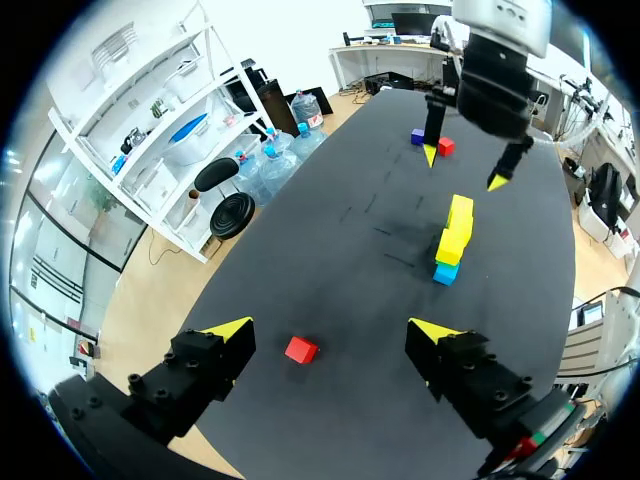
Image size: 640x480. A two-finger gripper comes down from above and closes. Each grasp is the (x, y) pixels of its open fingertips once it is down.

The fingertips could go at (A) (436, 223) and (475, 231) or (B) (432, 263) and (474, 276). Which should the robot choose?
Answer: A

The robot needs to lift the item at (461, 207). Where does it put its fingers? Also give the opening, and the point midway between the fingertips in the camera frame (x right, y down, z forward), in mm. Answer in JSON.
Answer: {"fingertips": [[438, 229], [472, 243]], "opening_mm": 53, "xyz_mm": [172, -11, 249]}

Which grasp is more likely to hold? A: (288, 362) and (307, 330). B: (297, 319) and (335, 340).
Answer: A

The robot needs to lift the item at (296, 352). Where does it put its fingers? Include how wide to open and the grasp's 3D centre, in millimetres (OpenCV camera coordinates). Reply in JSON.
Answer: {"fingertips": [[283, 342], [327, 357]], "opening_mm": 72, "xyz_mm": [-37, 154, 278]}

